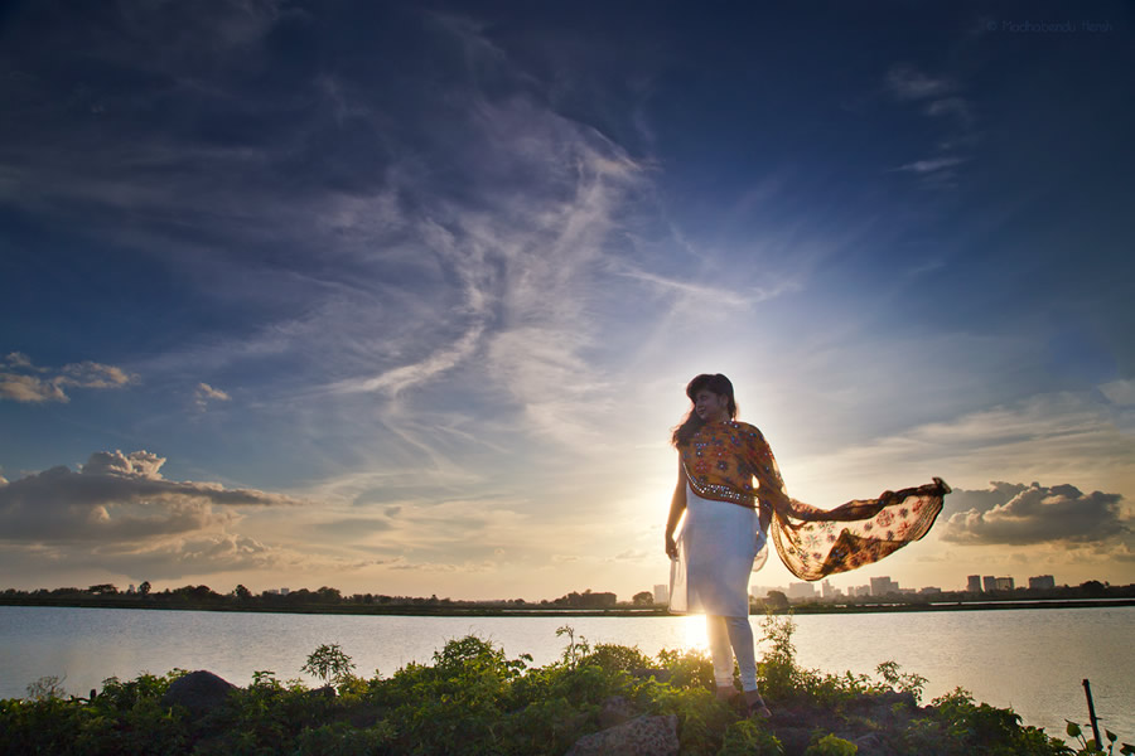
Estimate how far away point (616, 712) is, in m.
4.95
